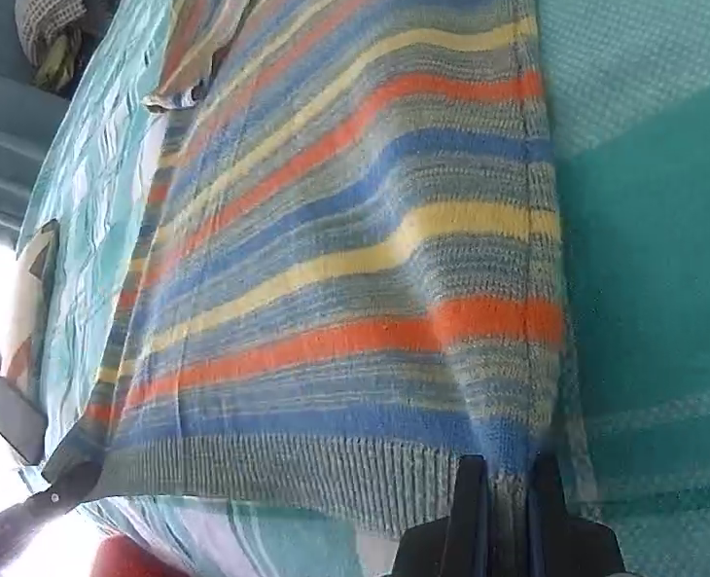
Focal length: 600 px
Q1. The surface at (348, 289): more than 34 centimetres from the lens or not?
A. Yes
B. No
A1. B. No

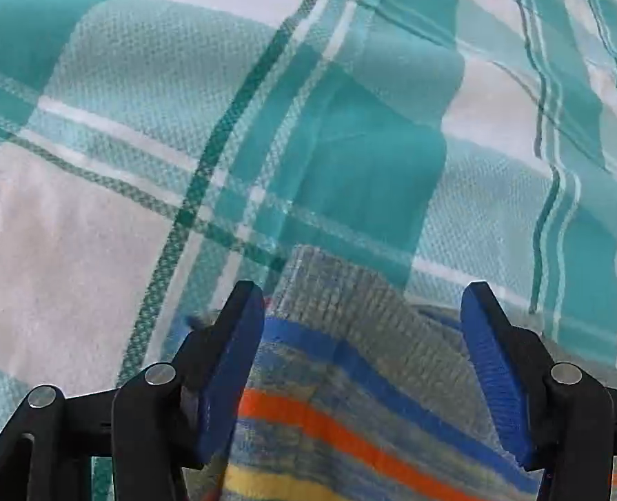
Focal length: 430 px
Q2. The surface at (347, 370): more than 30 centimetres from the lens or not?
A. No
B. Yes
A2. A. No

